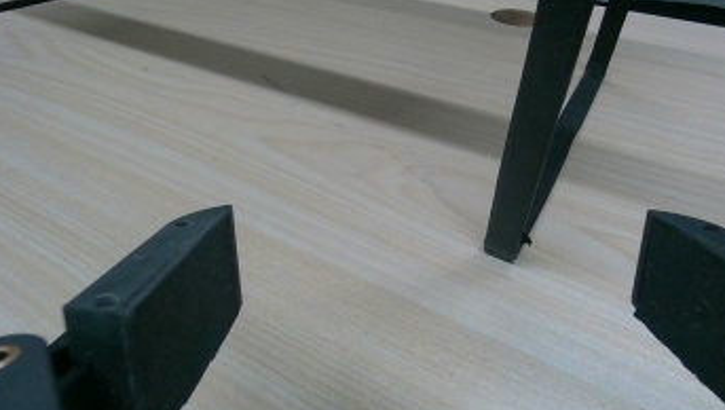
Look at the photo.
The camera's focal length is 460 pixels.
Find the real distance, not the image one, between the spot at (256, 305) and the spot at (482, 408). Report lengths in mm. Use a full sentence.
Between the spot at (256, 305) and the spot at (482, 408), the distance is 63mm.
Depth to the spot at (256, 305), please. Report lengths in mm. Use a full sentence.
The spot at (256, 305) is at a depth of 125mm.
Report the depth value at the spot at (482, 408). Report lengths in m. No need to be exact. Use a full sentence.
The spot at (482, 408) sits 0.10m from the camera.
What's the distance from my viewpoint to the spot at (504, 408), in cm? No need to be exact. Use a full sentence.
The camera sees the spot at (504, 408) at a depth of 10cm.
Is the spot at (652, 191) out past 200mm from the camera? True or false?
False.
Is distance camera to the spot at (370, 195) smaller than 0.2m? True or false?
True.
